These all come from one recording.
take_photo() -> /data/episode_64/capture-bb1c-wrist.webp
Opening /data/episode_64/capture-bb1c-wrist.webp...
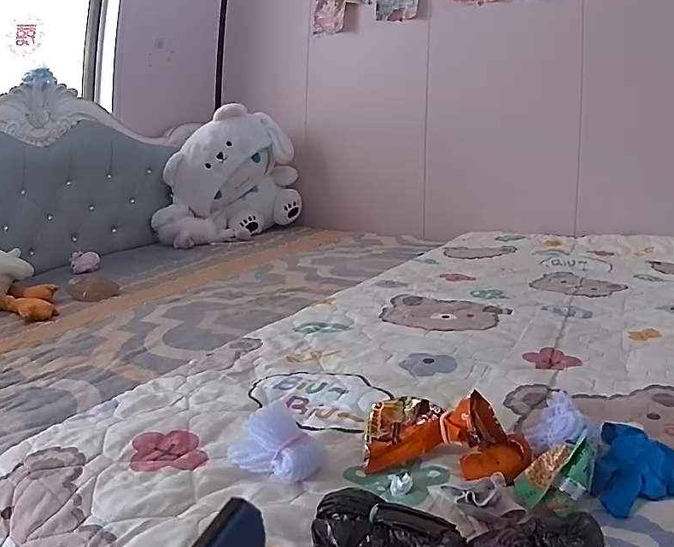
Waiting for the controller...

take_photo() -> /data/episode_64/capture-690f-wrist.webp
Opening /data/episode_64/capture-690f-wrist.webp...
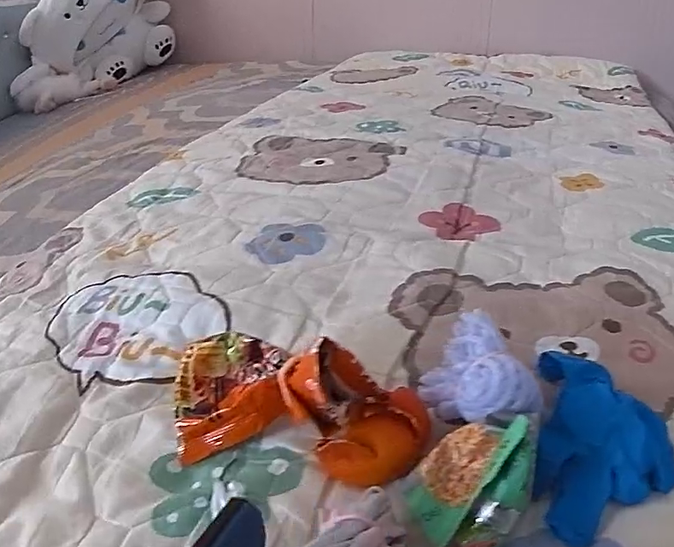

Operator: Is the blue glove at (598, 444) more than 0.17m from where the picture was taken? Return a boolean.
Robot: true
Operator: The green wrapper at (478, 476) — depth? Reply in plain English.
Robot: 0.22m or so.
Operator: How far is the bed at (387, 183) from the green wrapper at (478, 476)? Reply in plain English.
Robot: Close to 0.46m.
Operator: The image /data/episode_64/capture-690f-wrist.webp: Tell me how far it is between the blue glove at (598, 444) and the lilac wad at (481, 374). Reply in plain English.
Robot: My estimate is 0.07m.
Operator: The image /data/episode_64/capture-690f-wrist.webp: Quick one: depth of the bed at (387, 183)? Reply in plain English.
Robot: Around 0.63m.
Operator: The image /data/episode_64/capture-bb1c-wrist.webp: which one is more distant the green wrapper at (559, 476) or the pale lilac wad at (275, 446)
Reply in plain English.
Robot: The pale lilac wad is deeper.
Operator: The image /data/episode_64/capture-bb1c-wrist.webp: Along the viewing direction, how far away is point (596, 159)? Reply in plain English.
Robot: Looks like 1.64m.
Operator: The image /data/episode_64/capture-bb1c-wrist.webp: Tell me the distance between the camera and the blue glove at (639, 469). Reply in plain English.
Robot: Approximately 0.36m.
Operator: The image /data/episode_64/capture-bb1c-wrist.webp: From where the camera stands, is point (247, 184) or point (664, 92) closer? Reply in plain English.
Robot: The closer one is point (664, 92).
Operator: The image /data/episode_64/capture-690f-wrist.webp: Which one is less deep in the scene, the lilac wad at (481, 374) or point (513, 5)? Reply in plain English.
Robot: The lilac wad at (481, 374) is nearer the lens.
